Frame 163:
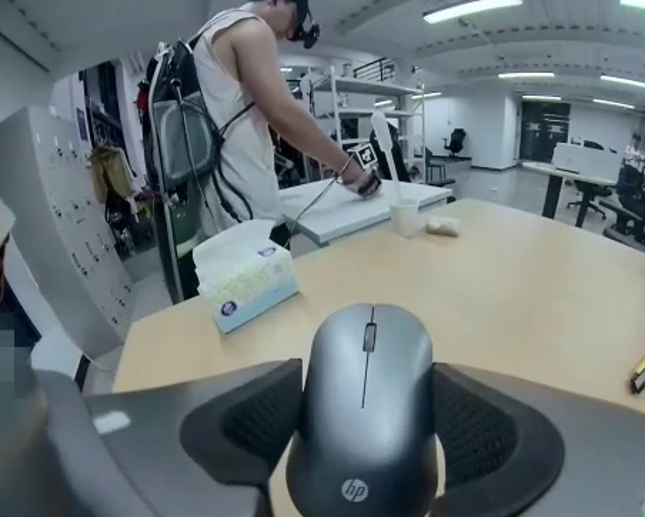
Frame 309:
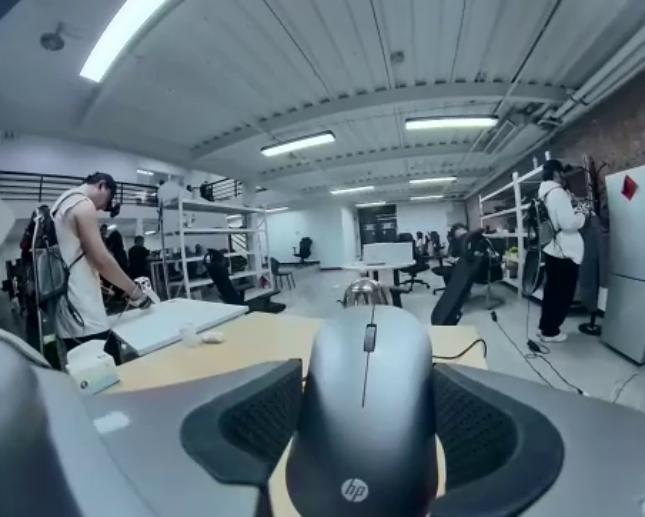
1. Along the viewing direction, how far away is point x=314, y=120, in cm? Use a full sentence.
The camera is separated from point x=314, y=120 by 261.3 cm.
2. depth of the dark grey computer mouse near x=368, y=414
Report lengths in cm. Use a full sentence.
The dark grey computer mouse near x=368, y=414 has a depth from the camera of 7.2 cm.
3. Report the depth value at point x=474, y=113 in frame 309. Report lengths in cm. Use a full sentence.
The estimated depth of point x=474, y=113 in frame 309 from the camera is 226.6 cm.
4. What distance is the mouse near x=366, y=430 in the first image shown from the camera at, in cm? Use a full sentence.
The mouse near x=366, y=430 in the first image shown lies at roughly 6.7 cm from the camera.
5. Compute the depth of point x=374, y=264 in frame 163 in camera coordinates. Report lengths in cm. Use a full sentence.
Relative to the camera, point x=374, y=264 in frame 163 sits at a depth of 38.7 cm.
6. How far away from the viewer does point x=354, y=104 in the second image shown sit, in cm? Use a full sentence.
The camera is separated from point x=354, y=104 in the second image shown by 225.9 cm.
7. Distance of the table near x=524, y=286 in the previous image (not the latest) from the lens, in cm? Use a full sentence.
The z-distance from the camera to the table near x=524, y=286 in the previous image (not the latest) is 24.2 cm.
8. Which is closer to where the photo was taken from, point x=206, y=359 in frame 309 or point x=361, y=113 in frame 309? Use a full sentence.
Checking point x=206, y=359 in frame 309 against point x=361, y=113 in frame 309, the one with less depth is point x=206, y=359 in frame 309.
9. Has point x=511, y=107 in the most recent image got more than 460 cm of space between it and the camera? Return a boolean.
false
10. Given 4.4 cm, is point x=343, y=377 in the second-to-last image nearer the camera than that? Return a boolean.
false
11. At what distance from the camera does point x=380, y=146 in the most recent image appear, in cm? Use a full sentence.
The z-distance from the camera to point x=380, y=146 in the most recent image is 373.7 cm.
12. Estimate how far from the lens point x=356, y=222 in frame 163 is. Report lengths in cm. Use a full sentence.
Point x=356, y=222 in frame 163 has a depth from the camera of 57.0 cm.
